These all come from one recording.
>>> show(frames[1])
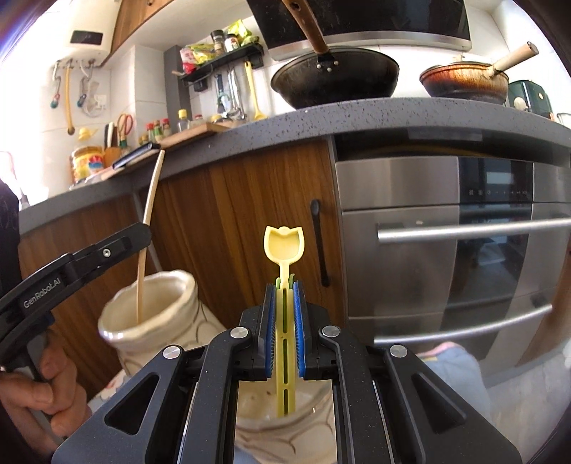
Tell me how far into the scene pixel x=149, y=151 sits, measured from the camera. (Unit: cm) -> 30.2 centimetres.
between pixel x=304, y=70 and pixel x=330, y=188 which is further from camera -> Pixel x=304, y=70.
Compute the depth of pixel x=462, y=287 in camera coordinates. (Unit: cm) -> 30.5 centimetres.
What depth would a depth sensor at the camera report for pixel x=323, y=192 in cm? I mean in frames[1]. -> 33.2 centimetres.
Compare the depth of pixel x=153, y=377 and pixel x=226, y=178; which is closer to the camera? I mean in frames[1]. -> Pixel x=153, y=377.
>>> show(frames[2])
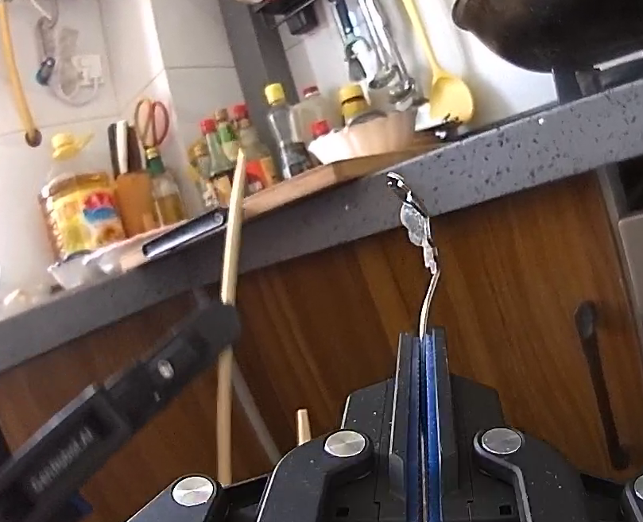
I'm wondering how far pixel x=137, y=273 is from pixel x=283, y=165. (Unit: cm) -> 45.3 centimetres.
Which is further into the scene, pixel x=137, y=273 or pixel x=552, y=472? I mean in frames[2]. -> Pixel x=137, y=273.
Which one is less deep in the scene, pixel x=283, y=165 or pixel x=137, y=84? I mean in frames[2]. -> Pixel x=283, y=165.
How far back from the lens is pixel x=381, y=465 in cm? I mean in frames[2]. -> 8.0 centimetres.
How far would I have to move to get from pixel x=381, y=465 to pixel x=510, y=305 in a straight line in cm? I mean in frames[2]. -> 30.4 centimetres.
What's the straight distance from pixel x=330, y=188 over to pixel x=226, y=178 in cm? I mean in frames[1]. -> 18.4 centimetres.
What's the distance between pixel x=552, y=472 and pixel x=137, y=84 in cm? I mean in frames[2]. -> 118.5 centimetres.
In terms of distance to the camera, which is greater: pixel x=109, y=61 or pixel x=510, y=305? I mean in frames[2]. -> Pixel x=109, y=61.
